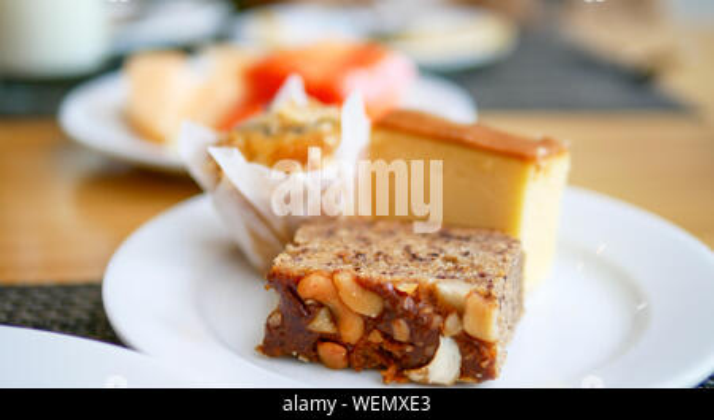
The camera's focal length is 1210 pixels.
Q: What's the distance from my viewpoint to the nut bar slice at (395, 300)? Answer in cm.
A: 29.4 cm
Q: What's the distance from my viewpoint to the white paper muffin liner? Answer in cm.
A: 34.2 cm
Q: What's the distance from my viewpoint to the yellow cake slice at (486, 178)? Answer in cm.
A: 33.2 cm
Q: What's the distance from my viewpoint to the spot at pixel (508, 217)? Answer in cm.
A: 33.1 cm
